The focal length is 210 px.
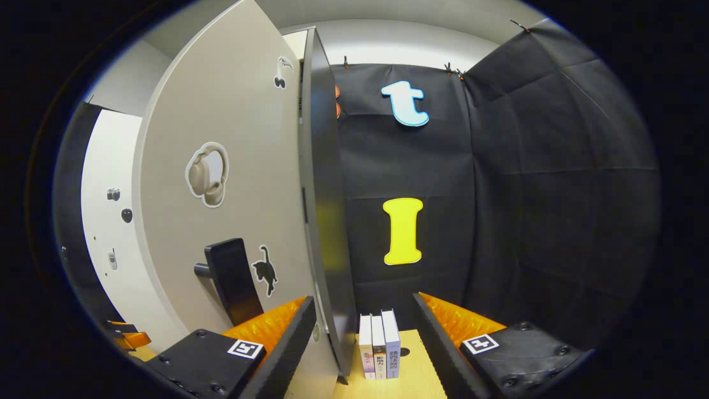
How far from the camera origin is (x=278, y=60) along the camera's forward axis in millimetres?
220

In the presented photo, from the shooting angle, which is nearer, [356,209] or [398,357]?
[398,357]

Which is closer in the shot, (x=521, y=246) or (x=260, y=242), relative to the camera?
(x=260, y=242)

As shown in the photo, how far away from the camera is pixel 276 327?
3.45 inches

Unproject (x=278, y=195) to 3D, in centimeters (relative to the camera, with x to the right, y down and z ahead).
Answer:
(-9.3, -0.7, 23.8)

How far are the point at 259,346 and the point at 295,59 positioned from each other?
0.434 m

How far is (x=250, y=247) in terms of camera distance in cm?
17.3

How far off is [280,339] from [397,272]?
751mm

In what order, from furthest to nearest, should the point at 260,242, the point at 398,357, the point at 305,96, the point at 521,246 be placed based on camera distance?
the point at 521,246 → the point at 398,357 → the point at 305,96 → the point at 260,242

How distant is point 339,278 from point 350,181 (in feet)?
1.394

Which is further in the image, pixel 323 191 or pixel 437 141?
pixel 437 141

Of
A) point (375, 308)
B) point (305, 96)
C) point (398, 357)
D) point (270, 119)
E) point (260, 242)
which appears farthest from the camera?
point (375, 308)

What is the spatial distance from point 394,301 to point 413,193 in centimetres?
51.7

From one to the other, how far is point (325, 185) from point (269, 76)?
23.5 centimetres

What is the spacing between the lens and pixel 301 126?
0.298 m

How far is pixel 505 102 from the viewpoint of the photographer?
0.538 metres

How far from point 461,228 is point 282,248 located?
789 millimetres

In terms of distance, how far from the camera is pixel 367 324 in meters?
0.441

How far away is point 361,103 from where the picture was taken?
769mm

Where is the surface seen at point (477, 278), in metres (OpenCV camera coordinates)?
(0.560, 0.401, 0.736)

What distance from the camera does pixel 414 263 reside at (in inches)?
30.08

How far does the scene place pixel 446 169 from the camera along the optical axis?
78.1 centimetres

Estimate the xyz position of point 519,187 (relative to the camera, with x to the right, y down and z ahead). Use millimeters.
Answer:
(581, -56, 541)
